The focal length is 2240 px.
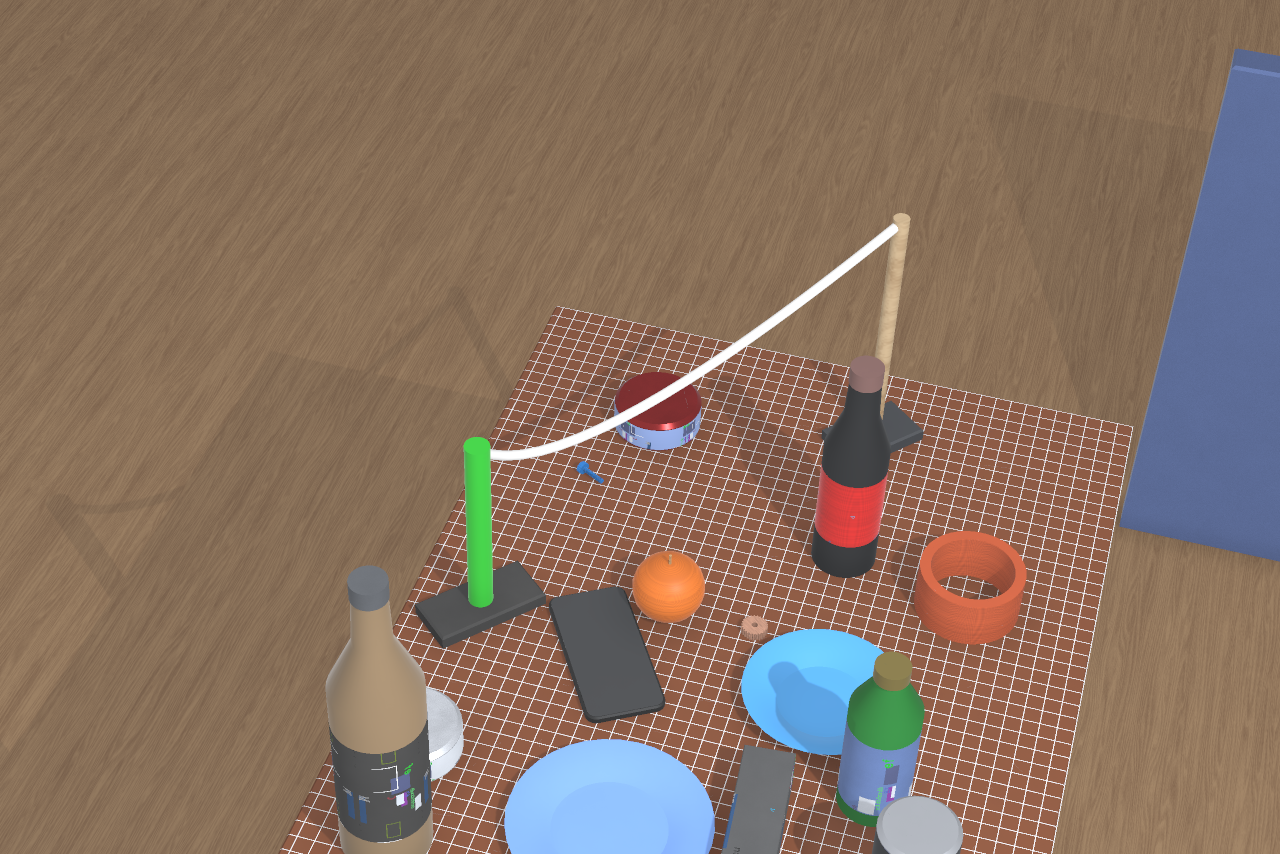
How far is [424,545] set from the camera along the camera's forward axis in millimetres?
3340

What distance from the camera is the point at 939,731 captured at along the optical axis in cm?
193.6

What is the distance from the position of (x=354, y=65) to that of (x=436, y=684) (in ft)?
8.275

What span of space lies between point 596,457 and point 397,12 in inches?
95.99

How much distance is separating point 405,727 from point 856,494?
50.2 cm

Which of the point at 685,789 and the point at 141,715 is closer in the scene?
the point at 685,789

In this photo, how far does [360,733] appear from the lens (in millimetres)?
1693

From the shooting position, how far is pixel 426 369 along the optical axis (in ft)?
11.924

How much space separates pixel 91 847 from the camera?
291.6cm

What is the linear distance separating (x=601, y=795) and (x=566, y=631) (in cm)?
18.3

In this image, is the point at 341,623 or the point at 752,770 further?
the point at 341,623

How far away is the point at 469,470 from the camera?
189.6 cm

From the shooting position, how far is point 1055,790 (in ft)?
6.206

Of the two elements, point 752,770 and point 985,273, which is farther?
point 985,273

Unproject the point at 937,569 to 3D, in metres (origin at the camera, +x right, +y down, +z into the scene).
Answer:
(0.272, 0.130, 2.055)

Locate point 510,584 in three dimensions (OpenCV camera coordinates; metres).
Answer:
(-0.117, 0.142, 2.028)

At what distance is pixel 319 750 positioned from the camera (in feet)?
9.995

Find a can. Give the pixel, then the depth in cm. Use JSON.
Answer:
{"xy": [661, 419], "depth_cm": 216.9}
